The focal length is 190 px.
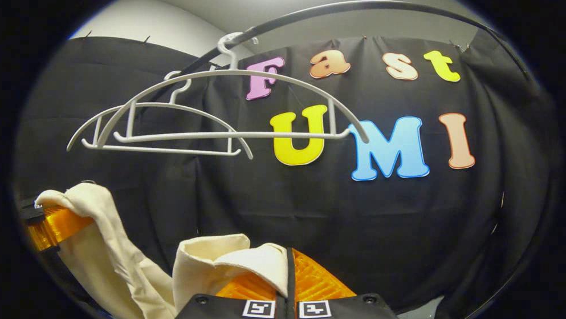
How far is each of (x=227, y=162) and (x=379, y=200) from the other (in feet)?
2.363

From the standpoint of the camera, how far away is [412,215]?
557 mm

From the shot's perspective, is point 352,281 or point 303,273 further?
point 352,281

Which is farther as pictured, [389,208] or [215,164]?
[215,164]

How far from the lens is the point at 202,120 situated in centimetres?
104.5

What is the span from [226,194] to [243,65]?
0.971 metres

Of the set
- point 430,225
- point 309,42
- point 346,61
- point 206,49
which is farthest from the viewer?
point 206,49

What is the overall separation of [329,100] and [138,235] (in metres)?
0.948

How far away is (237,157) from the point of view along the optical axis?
0.873 metres

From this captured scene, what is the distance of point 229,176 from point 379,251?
2.545ft

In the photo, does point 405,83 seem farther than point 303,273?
Yes

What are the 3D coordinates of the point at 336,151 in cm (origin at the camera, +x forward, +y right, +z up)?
(71.5, 21.3, 3.8)

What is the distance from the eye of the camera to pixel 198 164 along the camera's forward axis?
0.957 metres

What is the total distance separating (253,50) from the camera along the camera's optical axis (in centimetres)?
205.8

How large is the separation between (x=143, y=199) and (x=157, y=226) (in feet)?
0.528

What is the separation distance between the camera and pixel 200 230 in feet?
2.812

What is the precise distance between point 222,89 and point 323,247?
3.834 ft

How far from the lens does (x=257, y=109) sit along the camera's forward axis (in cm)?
94.0

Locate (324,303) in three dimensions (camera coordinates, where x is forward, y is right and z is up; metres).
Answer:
(0.058, 0.019, -0.075)

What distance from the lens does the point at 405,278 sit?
1.642ft

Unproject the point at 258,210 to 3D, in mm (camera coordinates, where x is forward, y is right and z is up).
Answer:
(763, -108, -253)

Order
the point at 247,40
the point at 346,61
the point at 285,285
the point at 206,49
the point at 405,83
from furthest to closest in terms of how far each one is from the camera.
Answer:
the point at 206,49 > the point at 346,61 > the point at 405,83 > the point at 247,40 > the point at 285,285

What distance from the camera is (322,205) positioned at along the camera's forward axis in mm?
690
